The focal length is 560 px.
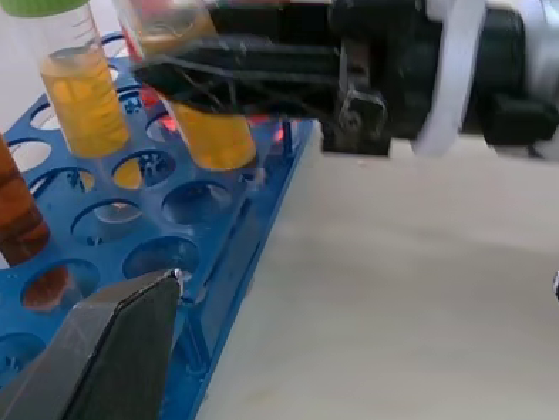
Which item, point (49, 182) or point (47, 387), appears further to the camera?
point (49, 182)

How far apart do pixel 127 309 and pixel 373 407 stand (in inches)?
6.02

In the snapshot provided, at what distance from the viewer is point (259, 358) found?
0.233 metres

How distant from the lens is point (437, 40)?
192 millimetres

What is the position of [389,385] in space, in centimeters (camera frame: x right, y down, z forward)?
(4.3, 6.9, 21.4)

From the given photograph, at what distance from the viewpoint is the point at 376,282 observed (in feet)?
0.835

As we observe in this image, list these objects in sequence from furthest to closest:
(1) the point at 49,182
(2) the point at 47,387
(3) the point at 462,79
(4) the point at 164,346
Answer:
(1) the point at 49,182
(3) the point at 462,79
(4) the point at 164,346
(2) the point at 47,387

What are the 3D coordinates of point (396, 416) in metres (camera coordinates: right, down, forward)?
(0.044, 0.078, 0.204)

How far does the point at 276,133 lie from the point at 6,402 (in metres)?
0.230

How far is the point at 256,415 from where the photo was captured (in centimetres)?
21.3

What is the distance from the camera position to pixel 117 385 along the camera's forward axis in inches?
2.88

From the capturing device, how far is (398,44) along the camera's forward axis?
19.0 centimetres

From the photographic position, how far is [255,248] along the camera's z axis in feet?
0.869

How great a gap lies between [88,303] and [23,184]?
14.9cm

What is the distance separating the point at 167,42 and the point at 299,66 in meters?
0.051

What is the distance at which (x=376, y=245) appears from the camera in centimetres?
27.3

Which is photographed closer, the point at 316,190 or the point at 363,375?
the point at 363,375

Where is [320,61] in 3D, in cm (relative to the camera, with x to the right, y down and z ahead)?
(1.4, -5.0, 19.6)

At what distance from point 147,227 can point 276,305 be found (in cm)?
6.7

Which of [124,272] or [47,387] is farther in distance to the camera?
[124,272]

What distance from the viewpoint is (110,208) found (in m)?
0.250

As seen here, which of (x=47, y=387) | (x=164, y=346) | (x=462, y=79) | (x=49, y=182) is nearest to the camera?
(x=47, y=387)
